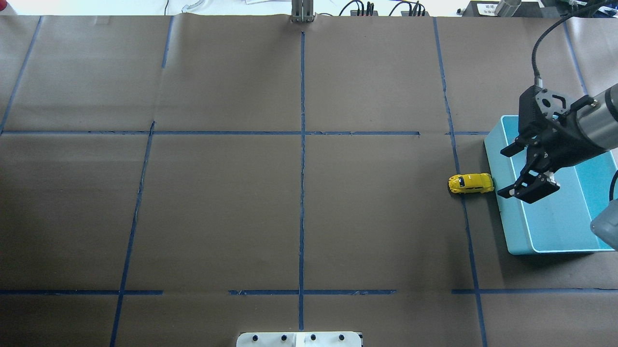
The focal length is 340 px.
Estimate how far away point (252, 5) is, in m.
1.194
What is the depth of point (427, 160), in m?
0.875
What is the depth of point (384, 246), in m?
0.791
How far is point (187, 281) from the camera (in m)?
0.762
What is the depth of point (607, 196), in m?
0.783
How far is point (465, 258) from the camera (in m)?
0.789
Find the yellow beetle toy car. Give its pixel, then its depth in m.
(463, 183), 0.811 m
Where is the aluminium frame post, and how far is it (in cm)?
(301, 10), 99.3 cm
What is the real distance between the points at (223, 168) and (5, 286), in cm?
54.1
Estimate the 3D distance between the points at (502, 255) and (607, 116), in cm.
45.0
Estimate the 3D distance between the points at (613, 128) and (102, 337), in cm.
96.6
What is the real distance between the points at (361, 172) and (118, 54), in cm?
77.8
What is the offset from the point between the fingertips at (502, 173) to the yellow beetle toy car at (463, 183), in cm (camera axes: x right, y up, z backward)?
0.8, -2.3, -18.0
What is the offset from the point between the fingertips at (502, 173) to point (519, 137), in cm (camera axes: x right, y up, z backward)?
1.8, 6.6, 2.0
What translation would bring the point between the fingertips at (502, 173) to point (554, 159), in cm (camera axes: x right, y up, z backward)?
1.0, 2.1, 12.0
